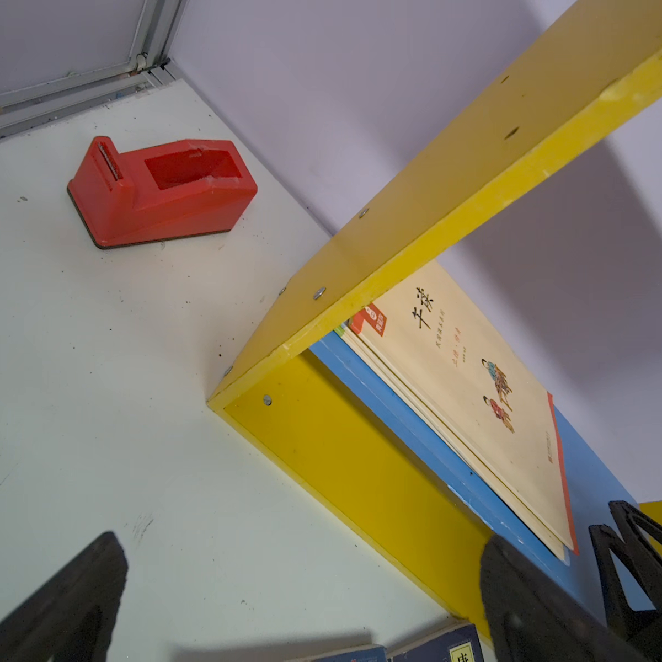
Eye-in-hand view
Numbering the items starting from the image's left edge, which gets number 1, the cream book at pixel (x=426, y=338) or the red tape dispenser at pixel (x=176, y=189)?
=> the red tape dispenser
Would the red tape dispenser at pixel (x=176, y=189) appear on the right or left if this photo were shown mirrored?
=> right
